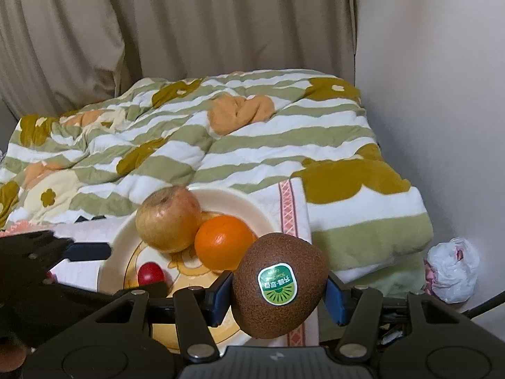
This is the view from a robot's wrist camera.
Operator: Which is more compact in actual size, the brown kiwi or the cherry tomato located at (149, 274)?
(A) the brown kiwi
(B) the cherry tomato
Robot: (B)
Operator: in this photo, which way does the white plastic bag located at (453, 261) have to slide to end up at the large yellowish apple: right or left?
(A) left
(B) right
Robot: (A)
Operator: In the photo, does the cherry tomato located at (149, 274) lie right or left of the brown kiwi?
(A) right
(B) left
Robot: (B)
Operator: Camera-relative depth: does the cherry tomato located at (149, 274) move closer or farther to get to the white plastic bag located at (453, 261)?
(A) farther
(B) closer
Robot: (A)
